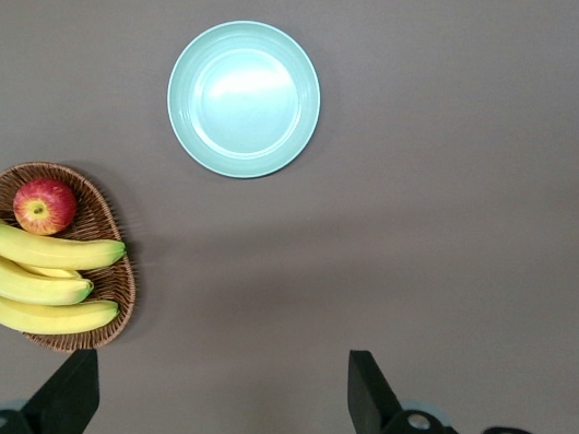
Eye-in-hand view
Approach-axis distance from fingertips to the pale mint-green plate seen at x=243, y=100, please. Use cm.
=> 41.1 cm
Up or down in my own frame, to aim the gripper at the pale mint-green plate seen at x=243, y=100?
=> up
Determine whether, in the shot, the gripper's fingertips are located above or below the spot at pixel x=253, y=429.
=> above
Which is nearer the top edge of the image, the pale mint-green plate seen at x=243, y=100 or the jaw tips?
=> the pale mint-green plate seen at x=243, y=100
